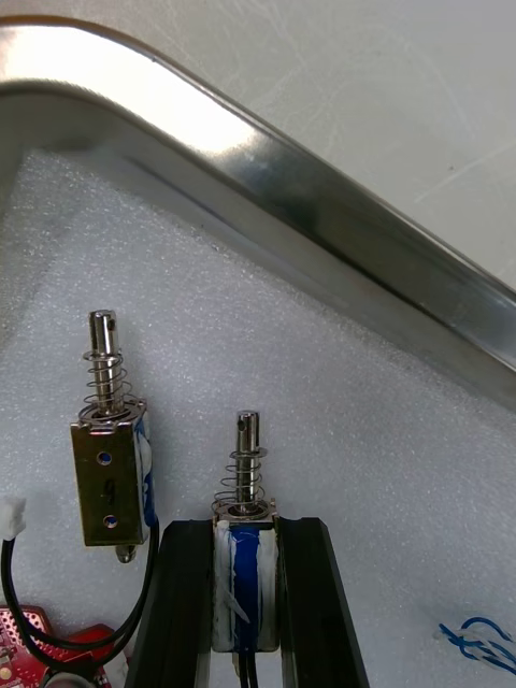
**Question:** Find a metal tray. Give the pixel, then the depth in metres.
**Answer:** column 323, row 211, 0.07 m

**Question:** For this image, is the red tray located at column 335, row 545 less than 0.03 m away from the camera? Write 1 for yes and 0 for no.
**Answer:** can't see any red tray

